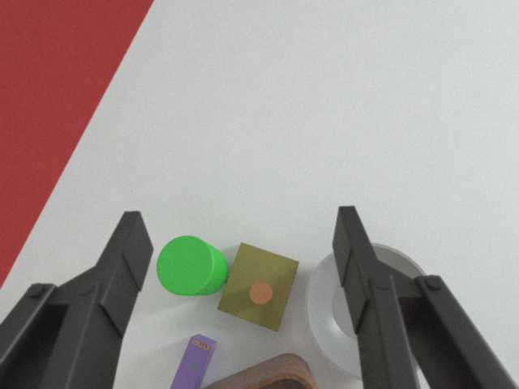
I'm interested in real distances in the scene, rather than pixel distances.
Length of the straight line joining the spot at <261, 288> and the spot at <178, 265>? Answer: Approximately 8.2 cm.
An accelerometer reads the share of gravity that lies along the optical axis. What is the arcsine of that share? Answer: Approximately 72 degrees.
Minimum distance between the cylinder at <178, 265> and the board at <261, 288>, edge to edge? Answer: Approximately 0.3 cm.
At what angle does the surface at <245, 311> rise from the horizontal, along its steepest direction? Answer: Approximately 0 degrees.
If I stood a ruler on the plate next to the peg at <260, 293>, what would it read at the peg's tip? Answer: Approximately 2.6 cm.
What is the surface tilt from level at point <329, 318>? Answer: Approximately 34 degrees.
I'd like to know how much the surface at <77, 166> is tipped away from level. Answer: Approximately 0 degrees.
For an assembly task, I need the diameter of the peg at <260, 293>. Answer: Approximately 2.1 cm.
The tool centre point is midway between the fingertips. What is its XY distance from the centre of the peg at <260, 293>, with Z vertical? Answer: Approximately 2.6 cm.
